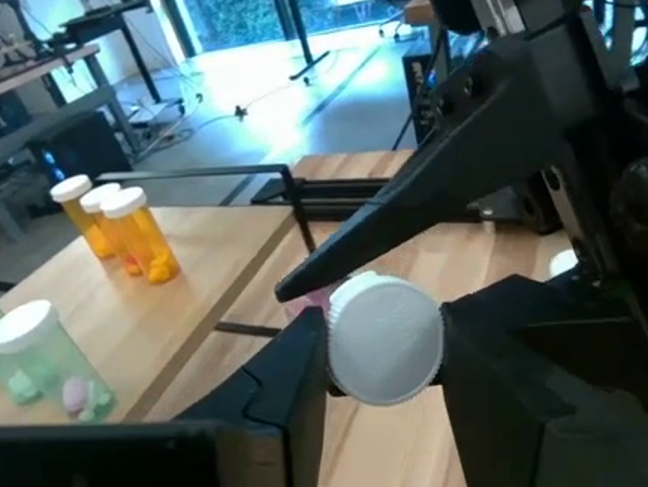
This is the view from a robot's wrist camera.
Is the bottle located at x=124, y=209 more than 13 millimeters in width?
yep
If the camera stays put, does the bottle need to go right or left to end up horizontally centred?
right
